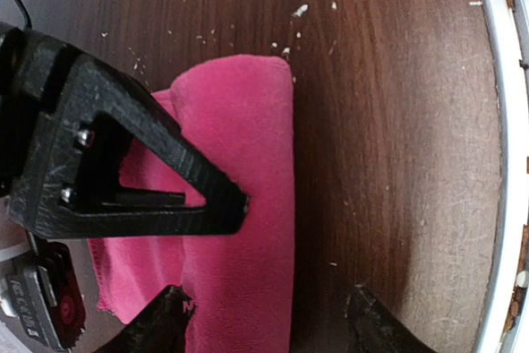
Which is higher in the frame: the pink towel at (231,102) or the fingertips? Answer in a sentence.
The pink towel at (231,102) is higher in the frame.
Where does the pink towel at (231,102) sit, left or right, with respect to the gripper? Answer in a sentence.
In this image, the pink towel at (231,102) sits on the gripper's left.
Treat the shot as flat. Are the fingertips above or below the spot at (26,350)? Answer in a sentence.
In the shot, the fingertips are above the spot at (26,350).
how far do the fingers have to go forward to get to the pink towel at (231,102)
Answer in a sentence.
For the fingertips to be even with the pink towel at (231,102), the arm must advance 4.1 cm.
